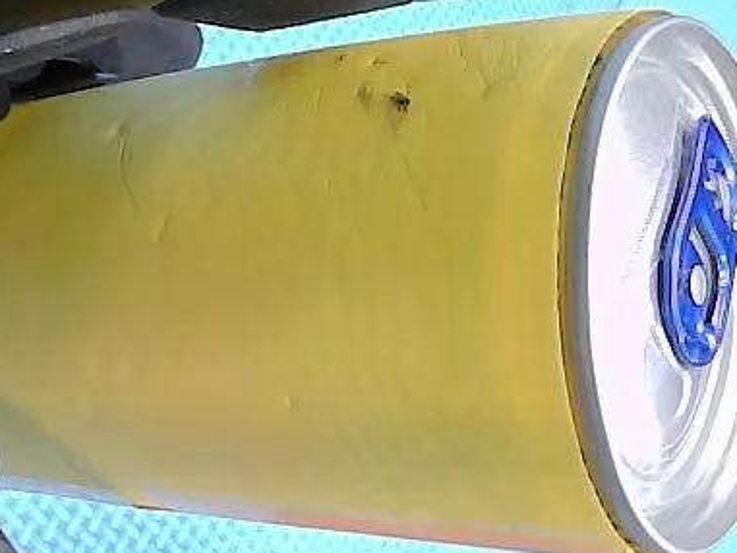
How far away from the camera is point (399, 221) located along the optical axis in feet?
0.424

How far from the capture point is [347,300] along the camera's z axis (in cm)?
13.3

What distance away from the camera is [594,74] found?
0.121 meters

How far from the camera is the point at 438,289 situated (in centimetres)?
12.6

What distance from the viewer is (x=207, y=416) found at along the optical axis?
148 millimetres

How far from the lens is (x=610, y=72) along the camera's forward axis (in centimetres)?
12.1

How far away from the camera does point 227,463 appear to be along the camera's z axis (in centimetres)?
15.1

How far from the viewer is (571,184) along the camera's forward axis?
11.8 centimetres
